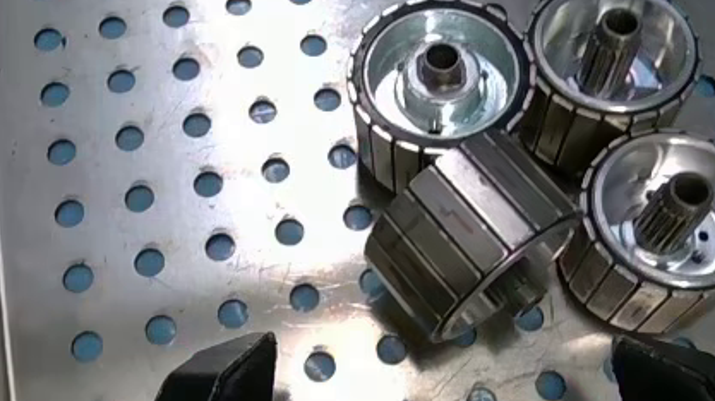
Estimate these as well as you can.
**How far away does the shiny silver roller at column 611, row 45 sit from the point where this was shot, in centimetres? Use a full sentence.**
The estimated depth of the shiny silver roller at column 611, row 45 from the camera is 13.2cm.

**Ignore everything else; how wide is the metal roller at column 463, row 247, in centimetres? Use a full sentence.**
The metal roller at column 463, row 247 has a width of 3.3cm.

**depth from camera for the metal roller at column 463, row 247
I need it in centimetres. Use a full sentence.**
Seen from the camera, the metal roller at column 463, row 247 lies at a depth of 11.1cm.

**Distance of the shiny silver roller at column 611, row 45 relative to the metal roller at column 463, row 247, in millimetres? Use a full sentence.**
Going straight from the metal roller at column 463, row 247 to the shiny silver roller at column 611, row 45 covers 56mm.

